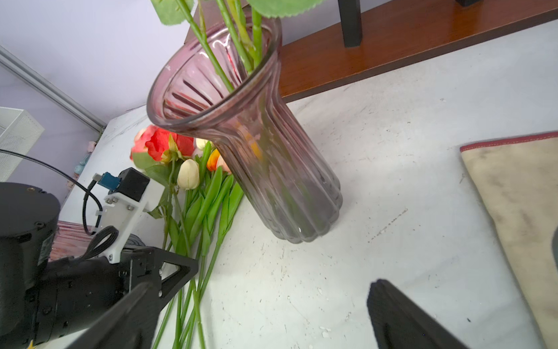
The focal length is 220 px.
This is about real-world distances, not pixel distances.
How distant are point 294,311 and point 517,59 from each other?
0.38 m

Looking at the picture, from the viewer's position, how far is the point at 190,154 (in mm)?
414

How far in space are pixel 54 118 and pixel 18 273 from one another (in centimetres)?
76.5

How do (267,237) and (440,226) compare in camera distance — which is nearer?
(440,226)

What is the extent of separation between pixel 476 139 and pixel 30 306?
0.44 meters

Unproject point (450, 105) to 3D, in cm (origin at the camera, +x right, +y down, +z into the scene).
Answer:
(21.3, -8.1, 29.6)

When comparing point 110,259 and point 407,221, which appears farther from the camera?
point 407,221

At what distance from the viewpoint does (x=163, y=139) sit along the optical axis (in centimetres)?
39.6

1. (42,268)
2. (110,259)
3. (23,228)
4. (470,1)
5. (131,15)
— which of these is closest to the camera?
(23,228)

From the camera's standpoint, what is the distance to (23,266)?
0.446ft

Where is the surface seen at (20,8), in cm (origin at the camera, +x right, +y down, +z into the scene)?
(-58.4, -34.9, 44.4)

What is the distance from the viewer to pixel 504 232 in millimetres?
213

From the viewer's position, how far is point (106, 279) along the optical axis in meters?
0.20

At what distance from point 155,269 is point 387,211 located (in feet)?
0.84

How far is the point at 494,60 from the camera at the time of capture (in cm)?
30.3

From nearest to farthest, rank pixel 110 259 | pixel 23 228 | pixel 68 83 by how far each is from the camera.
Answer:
pixel 23 228 < pixel 110 259 < pixel 68 83

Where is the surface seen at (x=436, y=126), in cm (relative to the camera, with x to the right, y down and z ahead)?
(19.1, -5.5, 29.0)

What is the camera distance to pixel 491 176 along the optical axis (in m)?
0.23

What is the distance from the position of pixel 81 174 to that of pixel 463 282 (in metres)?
0.84

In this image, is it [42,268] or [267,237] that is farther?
[267,237]

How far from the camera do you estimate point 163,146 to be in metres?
0.40

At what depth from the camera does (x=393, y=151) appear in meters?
0.30

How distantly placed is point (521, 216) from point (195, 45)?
0.988ft
